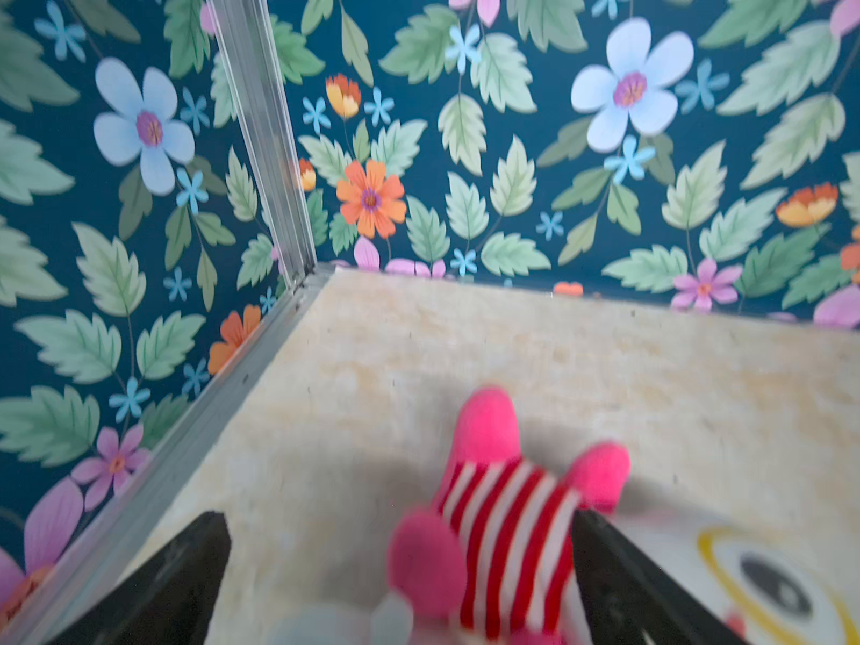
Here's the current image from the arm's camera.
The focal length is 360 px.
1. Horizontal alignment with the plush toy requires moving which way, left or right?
right
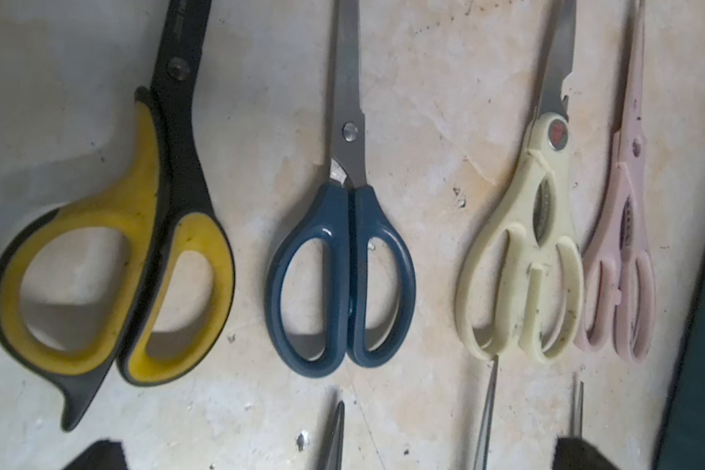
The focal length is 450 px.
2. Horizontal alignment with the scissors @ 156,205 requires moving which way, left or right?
left
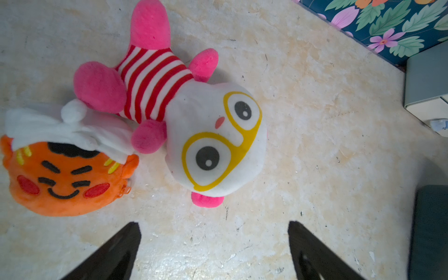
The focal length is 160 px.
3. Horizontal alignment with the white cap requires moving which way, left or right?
left
